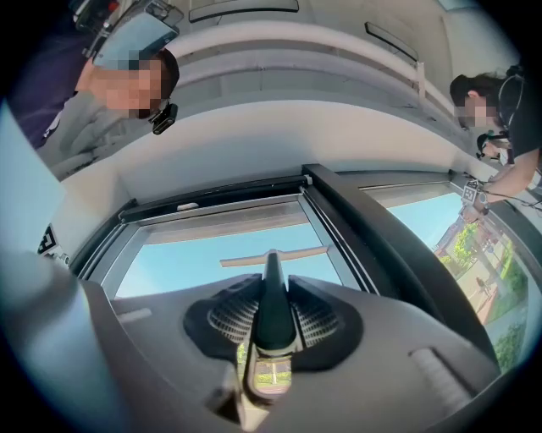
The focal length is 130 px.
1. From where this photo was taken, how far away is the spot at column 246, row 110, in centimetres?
~34 cm
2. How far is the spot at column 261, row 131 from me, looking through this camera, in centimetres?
~39 cm
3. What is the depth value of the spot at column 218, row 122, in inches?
~14 in
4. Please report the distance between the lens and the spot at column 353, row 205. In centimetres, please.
~23 cm
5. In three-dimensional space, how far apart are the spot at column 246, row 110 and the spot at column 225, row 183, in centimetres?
~27 cm
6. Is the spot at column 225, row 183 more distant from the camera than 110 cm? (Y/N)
N
